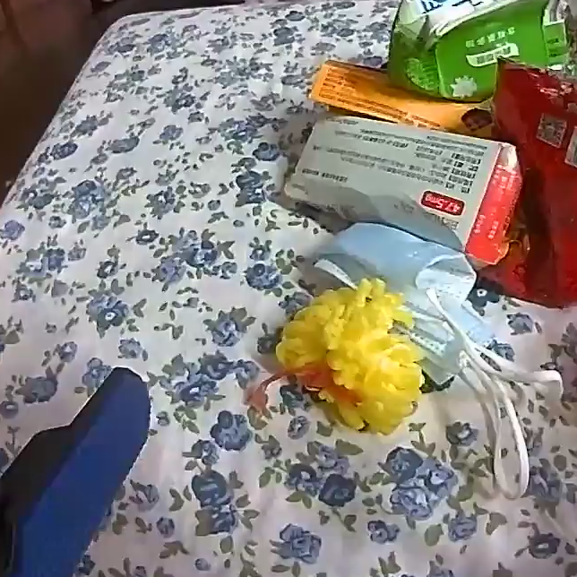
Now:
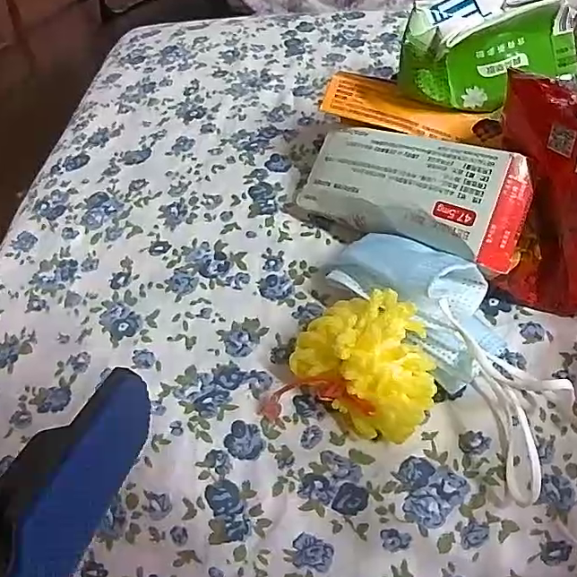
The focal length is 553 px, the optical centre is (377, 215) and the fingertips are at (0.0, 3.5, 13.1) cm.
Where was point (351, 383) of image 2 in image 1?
[338, 373]
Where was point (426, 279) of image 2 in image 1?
[413, 268]
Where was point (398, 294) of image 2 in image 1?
[385, 284]
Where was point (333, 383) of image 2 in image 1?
[320, 373]
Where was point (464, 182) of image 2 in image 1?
[453, 171]
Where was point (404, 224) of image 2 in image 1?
[392, 213]
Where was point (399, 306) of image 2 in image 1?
[386, 296]
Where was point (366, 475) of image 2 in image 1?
[353, 466]
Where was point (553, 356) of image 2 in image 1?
[541, 347]
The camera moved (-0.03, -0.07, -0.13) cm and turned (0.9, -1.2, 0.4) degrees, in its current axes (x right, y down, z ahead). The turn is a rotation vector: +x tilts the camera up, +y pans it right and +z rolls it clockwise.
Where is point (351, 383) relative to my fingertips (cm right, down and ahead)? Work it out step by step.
Same point in image 1: (338, 373)
Lens distortion: small
Corrected for the turn = (338, 373) rotated by (-0.9, 1.2, -0.4) degrees = (351, 382)
Disparity in y = 382 - 383 = -1 px, too small to triangulate
Depth ≈ 18.0 cm
Right of the camera = (x - centre x) × depth / focal length = (351 - 377) × 18.0 / 553 = -0.8 cm
Down from the camera = (y - centre y) × depth / focal length = (383 - 215) × 18.0 / 553 = 5.5 cm
Offset = (right, down, depth) - fingertips = (-0.8, 5.5, 18.0) - (0.0, 3.5, 13.1) = (-0.8, 2.0, 4.9) cm
Is that point where the fingertips would close? no
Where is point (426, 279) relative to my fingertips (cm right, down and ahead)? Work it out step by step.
Same point in image 1: (413, 268)
Lens distortion: small
Corrected for the turn = (413, 268) rotated by (-0.9, 1.2, -0.4) degrees = (425, 277)
Disparity in y = 277 - 279 = -2 px, too small to triangulate
Depth ≈ 19.1 cm
Right of the camera = (x - centre x) × depth / focal length = (426 - 377) × 19.1 / 553 = 1.7 cm
Down from the camera = (y - centre y) × depth / focal length = (279 - 215) × 19.1 / 553 = 2.2 cm
Offset = (right, down, depth) - fingertips = (1.7, 2.2, 19.1) - (0.0, 3.5, 13.1) = (1.7, -1.3, 6.0) cm
Is that point where the fingertips would close? no
